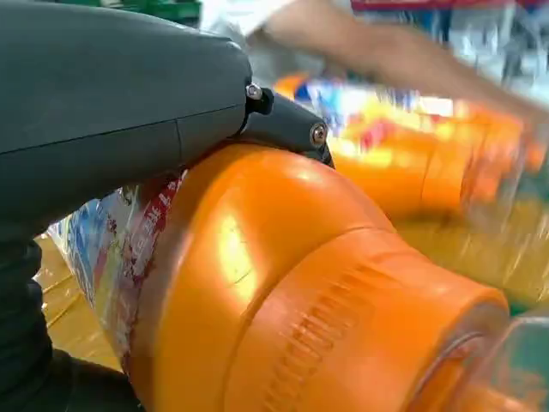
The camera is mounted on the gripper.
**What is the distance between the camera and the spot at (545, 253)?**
approx. 21.2 cm

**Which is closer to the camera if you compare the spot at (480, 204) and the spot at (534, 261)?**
the spot at (534, 261)

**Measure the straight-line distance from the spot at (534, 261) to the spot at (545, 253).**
approx. 1.1 cm

